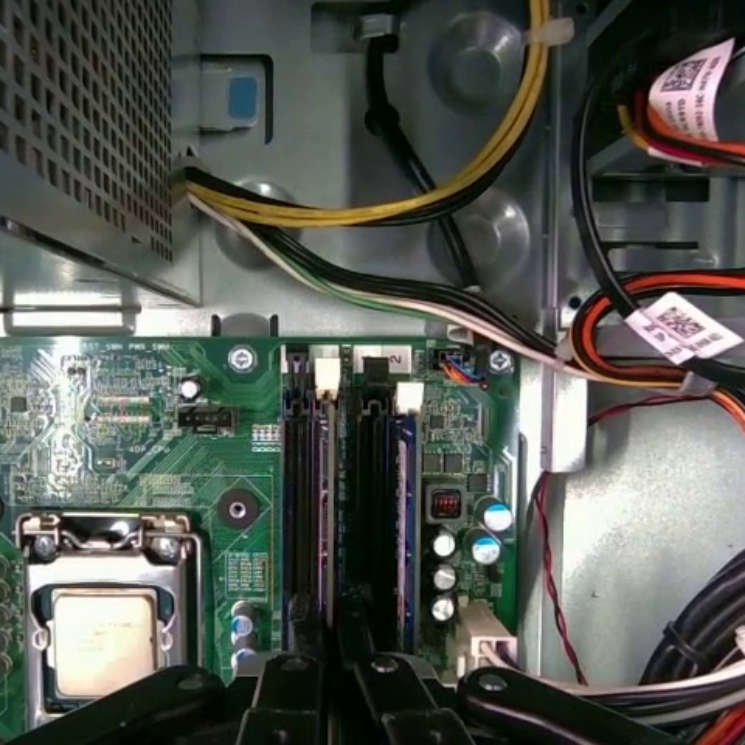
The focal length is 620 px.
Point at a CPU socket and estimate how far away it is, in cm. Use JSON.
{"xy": [112, 578], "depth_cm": 17.3}
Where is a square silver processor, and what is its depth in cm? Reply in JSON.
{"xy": [101, 627], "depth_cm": 17.3}
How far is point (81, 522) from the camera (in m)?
0.176
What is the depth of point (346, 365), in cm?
16.6
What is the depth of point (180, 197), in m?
0.157
